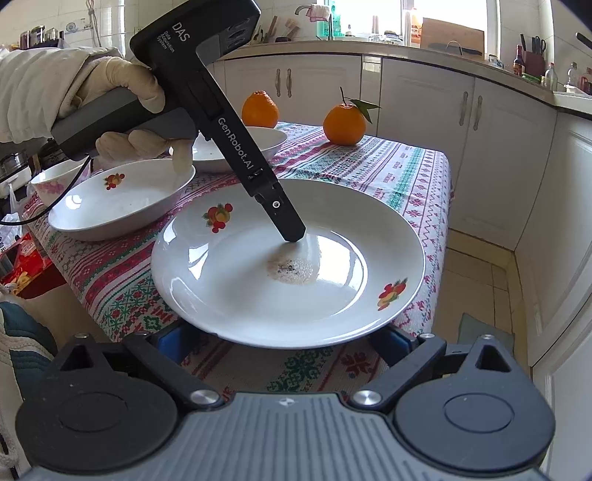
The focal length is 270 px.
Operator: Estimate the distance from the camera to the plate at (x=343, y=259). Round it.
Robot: 18 cm
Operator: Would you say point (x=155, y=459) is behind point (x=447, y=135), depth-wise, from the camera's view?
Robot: nope
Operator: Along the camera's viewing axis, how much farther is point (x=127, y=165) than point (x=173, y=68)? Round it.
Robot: 20 cm
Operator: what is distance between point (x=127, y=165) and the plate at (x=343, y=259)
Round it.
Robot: 32 cm
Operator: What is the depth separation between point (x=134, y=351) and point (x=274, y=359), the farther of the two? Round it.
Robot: 7 cm
